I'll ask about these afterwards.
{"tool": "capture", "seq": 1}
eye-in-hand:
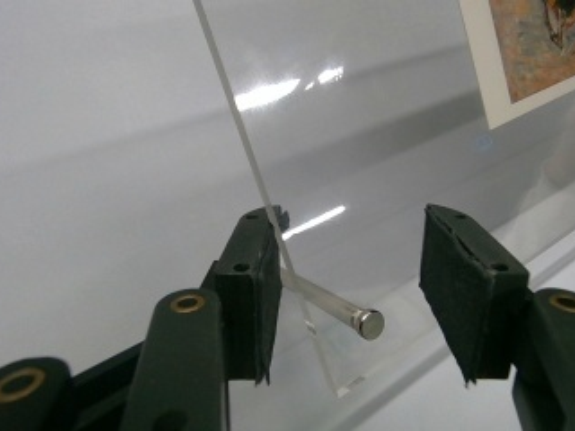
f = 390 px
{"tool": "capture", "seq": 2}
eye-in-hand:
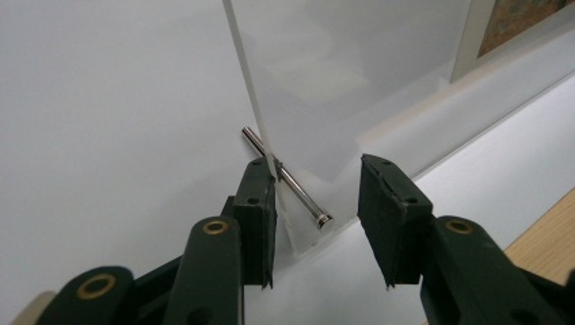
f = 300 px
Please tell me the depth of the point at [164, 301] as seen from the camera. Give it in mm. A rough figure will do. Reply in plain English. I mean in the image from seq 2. The camera sees the point at [164, 301] at a depth of 62 millimetres.
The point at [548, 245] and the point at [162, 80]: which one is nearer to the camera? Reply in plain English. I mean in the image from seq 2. Looking at the point at [548, 245] and the point at [162, 80], what sits nearer the lens is the point at [548, 245].
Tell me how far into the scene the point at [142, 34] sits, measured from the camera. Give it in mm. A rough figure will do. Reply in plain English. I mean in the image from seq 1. The point at [142, 34] lies at roughly 246 millimetres from the camera.
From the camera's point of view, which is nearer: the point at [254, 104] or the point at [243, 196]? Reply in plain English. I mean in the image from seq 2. Weighing the point at [254, 104] against the point at [243, 196] for camera distance, the nearer is the point at [243, 196].
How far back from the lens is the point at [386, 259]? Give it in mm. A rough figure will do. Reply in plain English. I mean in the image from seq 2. Measured from the camera, the point at [386, 259] is 79 millimetres away.
